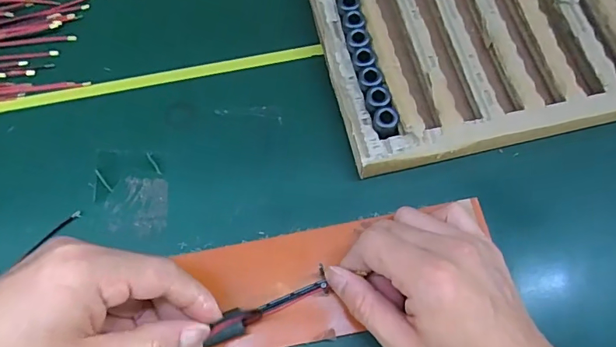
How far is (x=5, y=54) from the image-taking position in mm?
389

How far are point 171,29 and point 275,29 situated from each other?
0.300ft

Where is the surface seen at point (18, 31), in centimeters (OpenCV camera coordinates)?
(-24.4, -11.9, 39.5)

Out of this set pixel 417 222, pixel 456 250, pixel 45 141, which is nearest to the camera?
pixel 456 250

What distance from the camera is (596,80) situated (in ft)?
1.154

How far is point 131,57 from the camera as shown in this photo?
0.396 m

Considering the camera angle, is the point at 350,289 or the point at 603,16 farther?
the point at 603,16

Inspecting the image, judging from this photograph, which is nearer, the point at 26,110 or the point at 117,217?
the point at 117,217

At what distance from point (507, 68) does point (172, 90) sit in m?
0.262

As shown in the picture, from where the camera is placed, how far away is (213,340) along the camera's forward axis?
0.930 feet

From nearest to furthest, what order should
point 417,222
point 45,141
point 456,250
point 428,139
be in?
point 456,250, point 417,222, point 428,139, point 45,141

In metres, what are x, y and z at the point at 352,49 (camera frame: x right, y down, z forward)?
(0.034, -0.094, 0.354)

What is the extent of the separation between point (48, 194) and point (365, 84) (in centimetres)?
24.7

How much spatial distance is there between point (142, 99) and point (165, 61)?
44 mm

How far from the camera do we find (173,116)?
371 mm

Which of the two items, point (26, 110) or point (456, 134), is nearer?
point (456, 134)

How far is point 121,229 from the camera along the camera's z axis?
13.26 inches

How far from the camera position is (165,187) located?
1.146 ft

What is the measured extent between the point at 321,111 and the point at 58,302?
0.227 m

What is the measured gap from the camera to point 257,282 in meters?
0.317

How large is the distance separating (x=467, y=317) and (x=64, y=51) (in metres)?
0.368

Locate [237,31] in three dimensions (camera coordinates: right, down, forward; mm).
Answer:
(-61, -123, 408)

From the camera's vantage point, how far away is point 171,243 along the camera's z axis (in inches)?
13.06
